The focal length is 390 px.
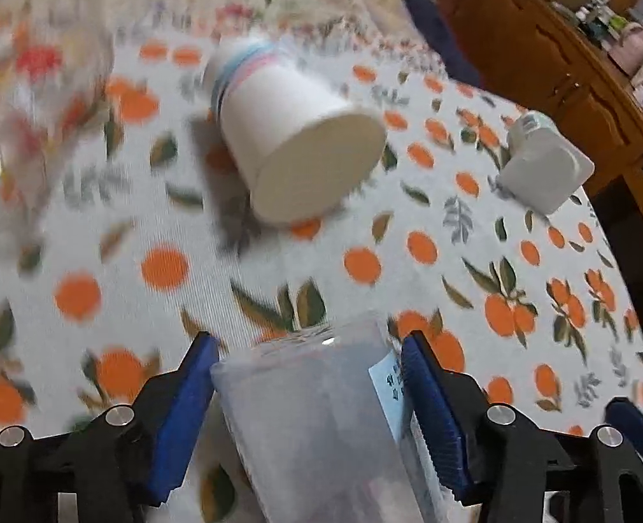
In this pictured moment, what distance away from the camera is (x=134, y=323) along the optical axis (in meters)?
0.147

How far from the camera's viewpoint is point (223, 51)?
17.6 centimetres

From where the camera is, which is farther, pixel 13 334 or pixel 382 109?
pixel 382 109

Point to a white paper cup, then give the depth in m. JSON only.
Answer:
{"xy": [300, 145], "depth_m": 0.146}

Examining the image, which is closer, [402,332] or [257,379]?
[257,379]

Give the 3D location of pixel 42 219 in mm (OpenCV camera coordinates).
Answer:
(-130, -18, 149)

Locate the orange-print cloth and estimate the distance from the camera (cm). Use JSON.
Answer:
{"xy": [121, 292], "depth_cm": 15.0}

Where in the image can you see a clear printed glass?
[13,145]

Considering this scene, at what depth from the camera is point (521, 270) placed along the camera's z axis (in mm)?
243

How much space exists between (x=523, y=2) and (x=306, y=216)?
1.726 meters

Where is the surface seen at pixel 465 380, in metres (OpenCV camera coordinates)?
(0.037, 0.031, 0.093)

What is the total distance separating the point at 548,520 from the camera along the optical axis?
0.527ft

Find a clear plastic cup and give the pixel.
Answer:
(332,470)

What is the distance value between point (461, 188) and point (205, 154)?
0.559ft

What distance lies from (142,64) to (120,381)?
196 millimetres

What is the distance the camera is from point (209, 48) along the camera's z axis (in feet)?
0.786

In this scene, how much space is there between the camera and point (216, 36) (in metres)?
0.248

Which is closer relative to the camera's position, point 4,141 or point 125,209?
point 4,141

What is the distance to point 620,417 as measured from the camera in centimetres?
14.9

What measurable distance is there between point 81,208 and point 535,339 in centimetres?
26.7

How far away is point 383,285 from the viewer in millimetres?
198
